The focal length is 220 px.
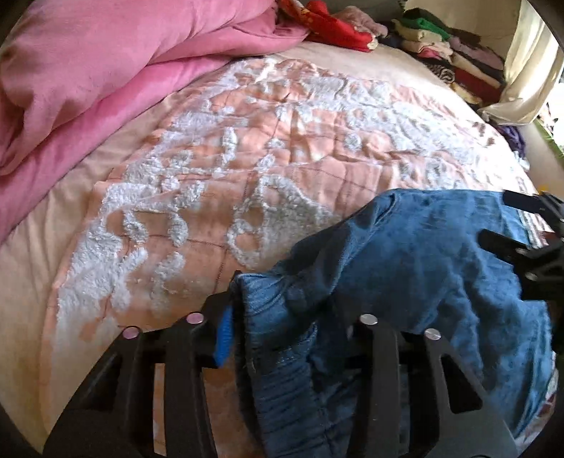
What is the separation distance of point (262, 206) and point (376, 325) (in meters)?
0.11

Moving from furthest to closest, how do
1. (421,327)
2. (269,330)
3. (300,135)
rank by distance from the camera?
1. (300,135)
2. (421,327)
3. (269,330)

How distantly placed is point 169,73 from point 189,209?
0.933 feet

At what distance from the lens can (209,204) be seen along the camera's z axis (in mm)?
147

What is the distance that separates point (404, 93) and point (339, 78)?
0.17 m

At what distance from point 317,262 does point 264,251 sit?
0.05m

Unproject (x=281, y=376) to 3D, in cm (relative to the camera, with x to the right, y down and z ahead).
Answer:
(0.0, 6.8, 8.6)

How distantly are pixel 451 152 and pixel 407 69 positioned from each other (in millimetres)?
670

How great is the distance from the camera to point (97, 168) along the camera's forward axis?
18.3 cm

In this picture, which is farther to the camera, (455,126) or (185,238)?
(455,126)

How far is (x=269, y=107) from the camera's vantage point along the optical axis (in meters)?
0.23

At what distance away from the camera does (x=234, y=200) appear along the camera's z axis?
149mm

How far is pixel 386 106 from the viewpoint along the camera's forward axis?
0.985 ft

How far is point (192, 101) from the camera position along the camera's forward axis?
256mm

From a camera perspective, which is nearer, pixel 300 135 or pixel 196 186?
pixel 196 186

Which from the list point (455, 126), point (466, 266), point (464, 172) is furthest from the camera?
point (455, 126)

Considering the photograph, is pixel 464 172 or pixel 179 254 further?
pixel 464 172

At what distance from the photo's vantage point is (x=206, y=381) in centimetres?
10.3

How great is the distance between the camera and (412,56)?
961 mm

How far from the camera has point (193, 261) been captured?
139 millimetres

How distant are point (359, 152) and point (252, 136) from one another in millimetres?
109

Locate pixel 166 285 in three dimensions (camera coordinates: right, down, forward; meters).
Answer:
(-0.077, 0.038, 0.131)

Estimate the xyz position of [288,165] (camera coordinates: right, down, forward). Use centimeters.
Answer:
(0.5, -5.0, 16.9)
